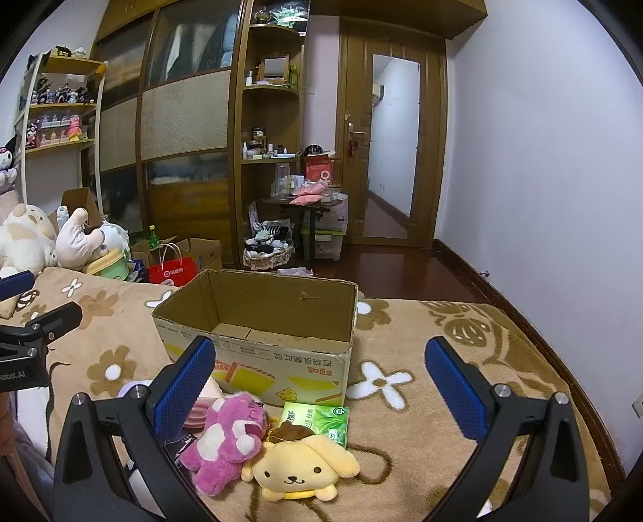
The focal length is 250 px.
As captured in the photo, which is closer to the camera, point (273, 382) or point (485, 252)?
point (273, 382)

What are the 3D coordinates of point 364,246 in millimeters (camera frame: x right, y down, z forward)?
(377, -176, 2109)

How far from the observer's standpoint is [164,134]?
1.12m

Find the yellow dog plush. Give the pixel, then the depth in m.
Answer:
(305, 467), 0.161 m

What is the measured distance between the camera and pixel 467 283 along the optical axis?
1.54m

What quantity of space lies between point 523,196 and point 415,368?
1.28m

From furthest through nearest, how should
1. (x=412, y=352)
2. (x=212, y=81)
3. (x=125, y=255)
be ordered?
(x=212, y=81)
(x=125, y=255)
(x=412, y=352)

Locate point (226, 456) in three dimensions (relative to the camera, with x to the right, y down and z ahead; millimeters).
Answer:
(-83, 168, 161)

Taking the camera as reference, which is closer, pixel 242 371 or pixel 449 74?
pixel 242 371

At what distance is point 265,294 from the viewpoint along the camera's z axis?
0.38 meters

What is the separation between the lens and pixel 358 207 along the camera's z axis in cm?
196.0

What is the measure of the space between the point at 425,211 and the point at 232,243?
1574 millimetres

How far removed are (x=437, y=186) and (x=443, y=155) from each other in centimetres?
28.2

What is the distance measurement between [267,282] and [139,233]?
5.537 ft

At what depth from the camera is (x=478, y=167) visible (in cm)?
138.2

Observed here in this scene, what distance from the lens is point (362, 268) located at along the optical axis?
172.6cm

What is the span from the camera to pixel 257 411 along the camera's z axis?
20.6 centimetres

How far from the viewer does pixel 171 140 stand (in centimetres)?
114.6
